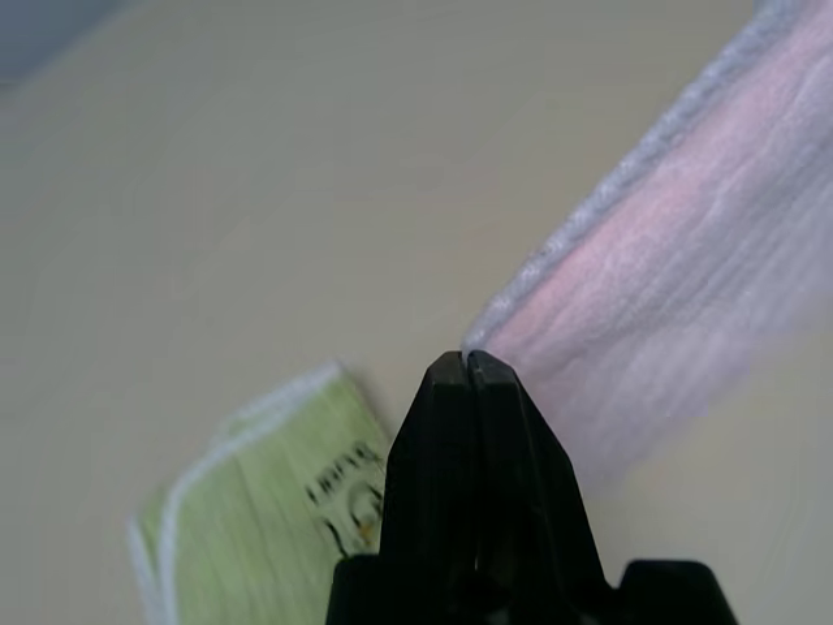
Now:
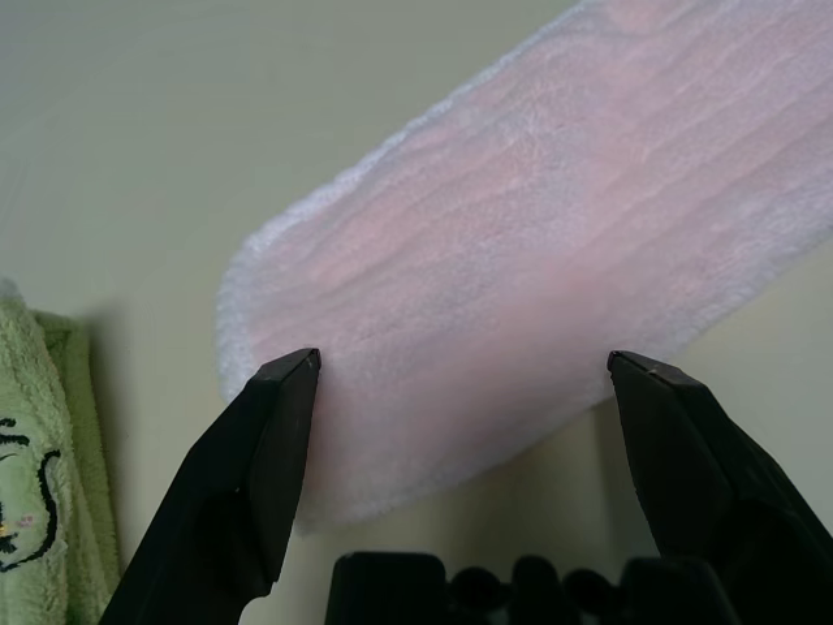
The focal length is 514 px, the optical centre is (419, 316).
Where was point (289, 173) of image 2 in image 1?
[472, 274]
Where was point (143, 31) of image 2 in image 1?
[313, 161]
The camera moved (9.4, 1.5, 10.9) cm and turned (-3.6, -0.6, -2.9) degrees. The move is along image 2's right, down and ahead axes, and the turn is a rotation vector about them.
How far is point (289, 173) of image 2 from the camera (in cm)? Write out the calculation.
In image 1: (472, 274)
Lens distortion: small
Corrected for the turn = (472, 274) rotated by (3.6, 0.6, 2.9) degrees = (481, 244)
Shift in x = 481 - 289 = 192 px
Pixels from centre = 481 - 419 = 62 px
Depth = (focal length * move right - pixels from centre * move ahead) / shift = (514 * 9.4 - 62 * 10.9) / 192 = (4831.6 - 675.8) / 192 = 4155.8 / 192 = 21.6 cm
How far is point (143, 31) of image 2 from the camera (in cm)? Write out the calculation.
In image 1: (313, 161)
Lens distortion: small
Corrected for the turn = (313, 161) rotated by (3.6, 0.6, 2.9) degrees = (325, 120)
Shift in x = 325 - 143 = 182 px
Pixels from centre = 325 - 419 = -94 px
Depth = (focal length * move right - pixels from centre * move ahead) / shift = (514 * 9.4 - (-94) * 10.9) / 182 = (4831.6 - (-1024.6)) / 182 = 5856.2 / 182 = 32.2 cm
